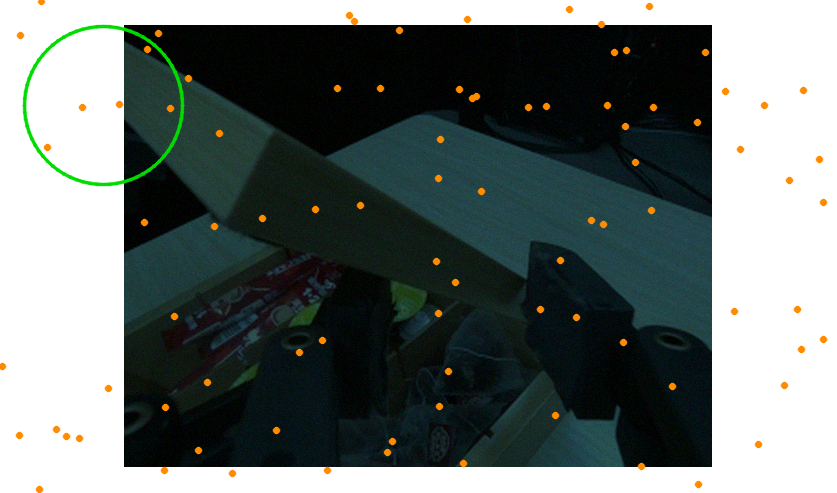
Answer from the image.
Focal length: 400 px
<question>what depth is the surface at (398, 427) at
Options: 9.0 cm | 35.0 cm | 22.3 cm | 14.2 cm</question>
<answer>22.3 cm</answer>
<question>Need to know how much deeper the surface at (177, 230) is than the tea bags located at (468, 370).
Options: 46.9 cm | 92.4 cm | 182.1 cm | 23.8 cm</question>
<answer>23.8 cm</answer>
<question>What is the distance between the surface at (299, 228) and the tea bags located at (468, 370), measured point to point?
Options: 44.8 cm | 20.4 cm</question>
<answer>20.4 cm</answer>
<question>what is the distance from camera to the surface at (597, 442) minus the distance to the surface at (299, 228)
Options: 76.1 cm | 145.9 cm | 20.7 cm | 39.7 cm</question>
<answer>20.7 cm</answer>
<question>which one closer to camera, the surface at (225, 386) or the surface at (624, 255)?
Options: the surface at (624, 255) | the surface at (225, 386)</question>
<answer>the surface at (225, 386)</answer>
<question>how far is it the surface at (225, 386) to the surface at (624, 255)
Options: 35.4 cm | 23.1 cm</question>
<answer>35.4 cm</answer>
